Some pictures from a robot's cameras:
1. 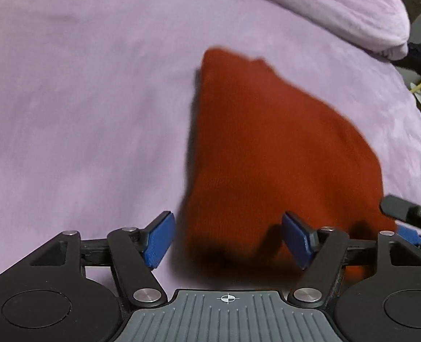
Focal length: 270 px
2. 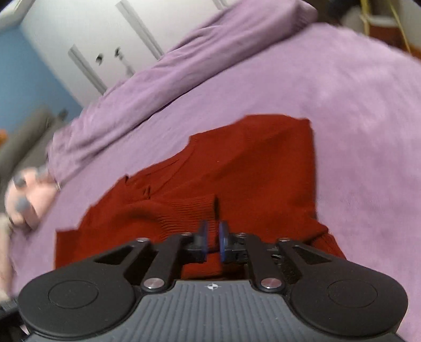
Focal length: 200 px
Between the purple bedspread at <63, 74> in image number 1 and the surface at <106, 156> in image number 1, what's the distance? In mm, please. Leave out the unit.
111

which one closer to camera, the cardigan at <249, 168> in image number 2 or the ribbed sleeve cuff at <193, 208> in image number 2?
ribbed sleeve cuff

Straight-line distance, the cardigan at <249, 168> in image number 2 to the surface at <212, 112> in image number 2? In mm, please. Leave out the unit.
219

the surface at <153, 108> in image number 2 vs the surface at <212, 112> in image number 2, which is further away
surface at <153, 108> in image number 2

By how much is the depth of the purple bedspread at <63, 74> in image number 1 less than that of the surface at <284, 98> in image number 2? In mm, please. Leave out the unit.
52

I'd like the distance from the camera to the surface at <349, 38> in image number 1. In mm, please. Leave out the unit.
654

